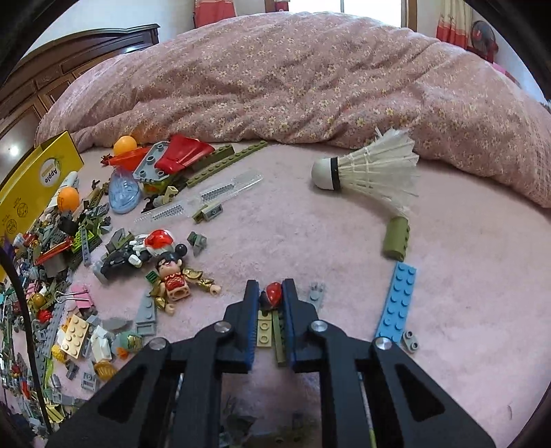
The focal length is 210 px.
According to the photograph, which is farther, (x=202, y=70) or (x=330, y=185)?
(x=202, y=70)

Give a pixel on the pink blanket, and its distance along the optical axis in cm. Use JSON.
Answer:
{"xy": [344, 241], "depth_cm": 13.7}

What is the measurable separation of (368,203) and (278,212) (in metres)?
0.073

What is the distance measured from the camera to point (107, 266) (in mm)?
124

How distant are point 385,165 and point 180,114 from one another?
253mm

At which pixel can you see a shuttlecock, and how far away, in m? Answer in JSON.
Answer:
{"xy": [372, 169], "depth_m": 0.132}

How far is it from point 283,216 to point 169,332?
0.111 meters

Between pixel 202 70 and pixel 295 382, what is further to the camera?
pixel 202 70

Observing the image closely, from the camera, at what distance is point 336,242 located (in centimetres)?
13.7

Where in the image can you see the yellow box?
(34, 186)

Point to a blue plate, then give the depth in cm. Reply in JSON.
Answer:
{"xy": [396, 303], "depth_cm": 10.3}

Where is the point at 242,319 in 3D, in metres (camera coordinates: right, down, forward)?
(-0.012, 0.038, 0.085)

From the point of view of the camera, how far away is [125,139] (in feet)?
0.766

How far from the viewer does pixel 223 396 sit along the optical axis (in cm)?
8.1

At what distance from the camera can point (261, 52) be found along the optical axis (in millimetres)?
217

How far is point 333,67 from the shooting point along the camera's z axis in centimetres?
20.2

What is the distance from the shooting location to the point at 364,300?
0.363 feet

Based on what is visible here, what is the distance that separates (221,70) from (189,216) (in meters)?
0.219

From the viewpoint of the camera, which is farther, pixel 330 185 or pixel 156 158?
pixel 156 158

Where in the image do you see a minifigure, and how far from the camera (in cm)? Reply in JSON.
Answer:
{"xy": [176, 279], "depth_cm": 11.8}

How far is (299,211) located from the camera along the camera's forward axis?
15.7cm

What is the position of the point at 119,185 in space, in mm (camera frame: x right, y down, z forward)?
(-172, -52, 194)
